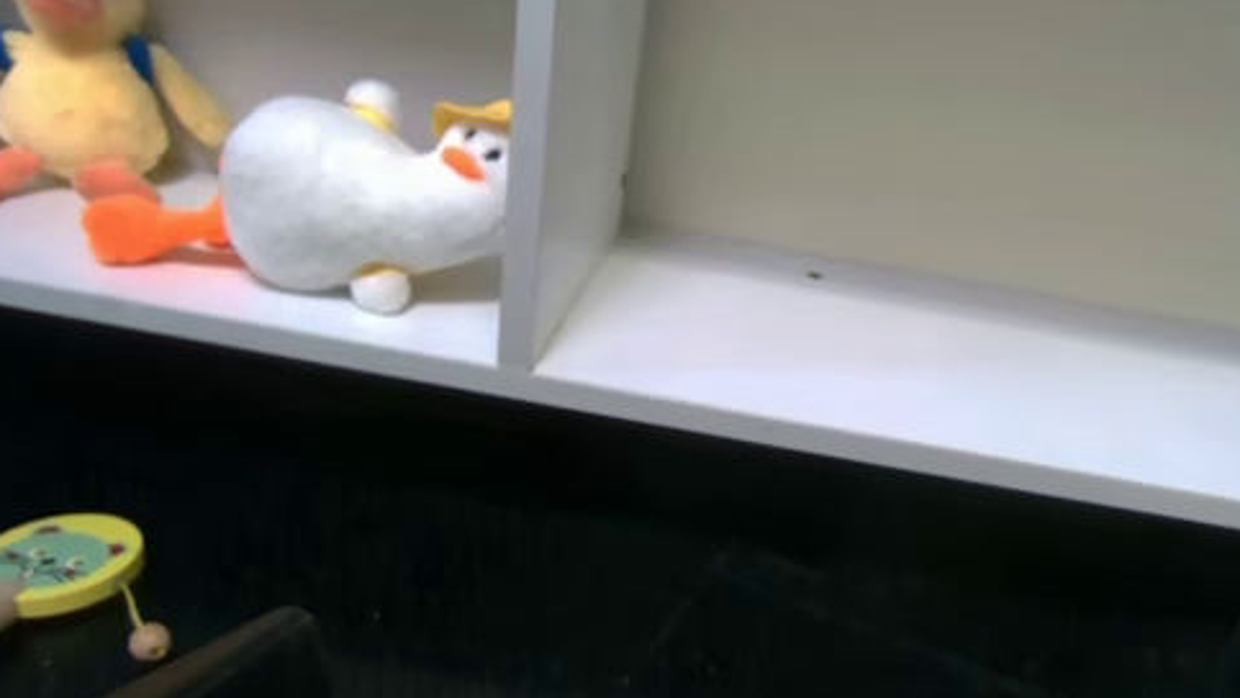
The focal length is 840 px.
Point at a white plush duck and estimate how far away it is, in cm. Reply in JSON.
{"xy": [363, 191], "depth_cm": 31.3}
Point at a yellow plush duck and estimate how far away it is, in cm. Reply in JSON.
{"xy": [52, 57], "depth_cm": 37.4}
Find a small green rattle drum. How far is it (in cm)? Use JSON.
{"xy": [26, 581], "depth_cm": 28.4}
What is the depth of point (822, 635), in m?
0.34
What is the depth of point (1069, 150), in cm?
46.2
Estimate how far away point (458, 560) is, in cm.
34.5
